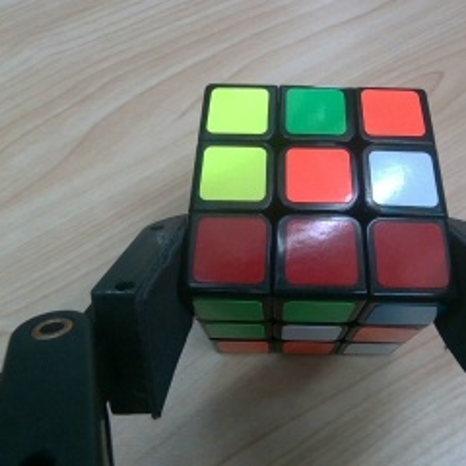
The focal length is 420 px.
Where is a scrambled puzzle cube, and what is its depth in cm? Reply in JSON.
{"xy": [317, 274], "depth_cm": 7.5}
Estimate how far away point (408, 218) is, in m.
0.079
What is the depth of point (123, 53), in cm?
18.9
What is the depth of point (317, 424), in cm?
12.3
